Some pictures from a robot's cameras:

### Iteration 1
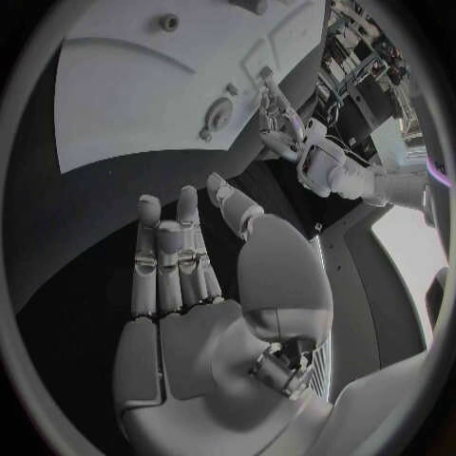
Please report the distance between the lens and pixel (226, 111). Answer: 20.2 centimeters
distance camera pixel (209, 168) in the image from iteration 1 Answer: 40.8 centimeters

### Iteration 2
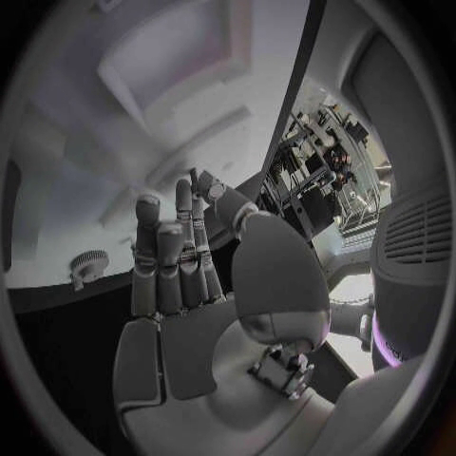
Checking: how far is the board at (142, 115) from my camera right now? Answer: 5.8 centimeters
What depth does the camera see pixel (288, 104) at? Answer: 12.3 centimeters
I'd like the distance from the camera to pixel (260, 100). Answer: 10.1 centimeters
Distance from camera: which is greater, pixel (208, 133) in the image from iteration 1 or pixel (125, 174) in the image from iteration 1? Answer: pixel (208, 133) in the image from iteration 1

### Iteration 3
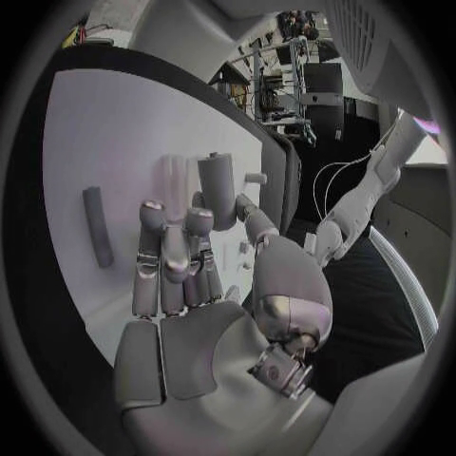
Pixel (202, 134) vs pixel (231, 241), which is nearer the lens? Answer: pixel (202, 134)
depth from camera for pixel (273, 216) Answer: 52.9 centimeters
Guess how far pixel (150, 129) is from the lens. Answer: 9.8 centimeters

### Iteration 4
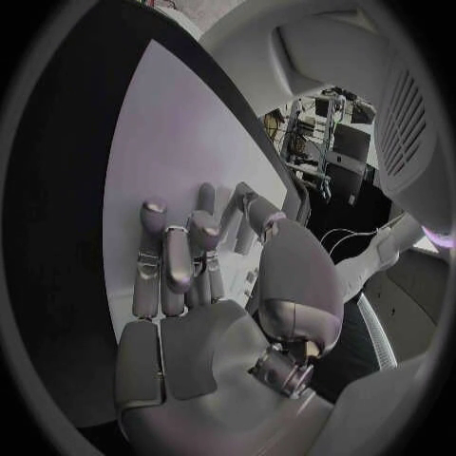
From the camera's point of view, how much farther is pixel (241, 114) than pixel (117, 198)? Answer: 6.0 centimeters
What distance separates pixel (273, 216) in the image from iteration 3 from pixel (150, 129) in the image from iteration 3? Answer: 51.9 centimeters
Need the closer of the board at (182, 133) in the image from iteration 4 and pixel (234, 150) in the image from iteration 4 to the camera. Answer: the board at (182, 133) in the image from iteration 4
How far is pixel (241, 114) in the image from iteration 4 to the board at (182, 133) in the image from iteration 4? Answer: 8.3 centimeters
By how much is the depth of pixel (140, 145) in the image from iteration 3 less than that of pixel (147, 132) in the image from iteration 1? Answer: 4.6 centimeters
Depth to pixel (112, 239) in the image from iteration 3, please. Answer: 8.7 centimeters
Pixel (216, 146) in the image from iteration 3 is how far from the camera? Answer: 17.6 centimeters
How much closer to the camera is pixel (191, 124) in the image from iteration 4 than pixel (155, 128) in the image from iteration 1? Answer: 5.0 centimeters
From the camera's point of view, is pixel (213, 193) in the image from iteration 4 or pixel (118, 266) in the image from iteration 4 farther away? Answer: pixel (213, 193) in the image from iteration 4
